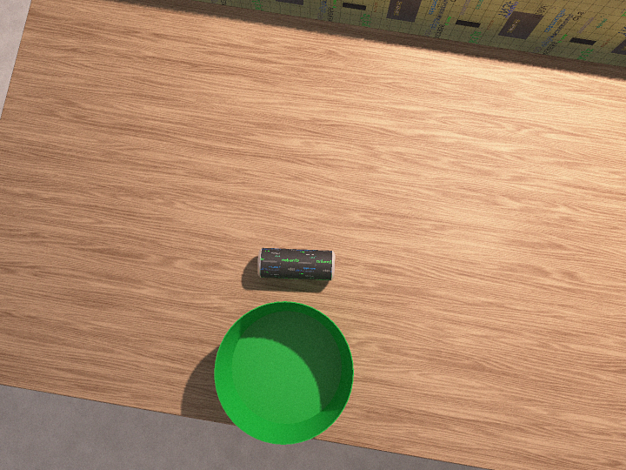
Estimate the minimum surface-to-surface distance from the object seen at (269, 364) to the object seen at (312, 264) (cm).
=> About 4.9 centimeters
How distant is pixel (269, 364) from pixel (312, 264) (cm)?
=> About 19.5 centimeters
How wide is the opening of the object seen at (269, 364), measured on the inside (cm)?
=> About 22.2 centimeters
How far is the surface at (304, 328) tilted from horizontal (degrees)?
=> About 0°
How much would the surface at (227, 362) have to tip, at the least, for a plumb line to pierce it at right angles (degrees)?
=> About 80°
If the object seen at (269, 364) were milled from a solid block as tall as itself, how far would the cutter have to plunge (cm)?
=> About 8.8 centimeters
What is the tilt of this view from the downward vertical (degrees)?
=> About 9°
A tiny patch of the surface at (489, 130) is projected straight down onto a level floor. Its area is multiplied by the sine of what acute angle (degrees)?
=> About 90°
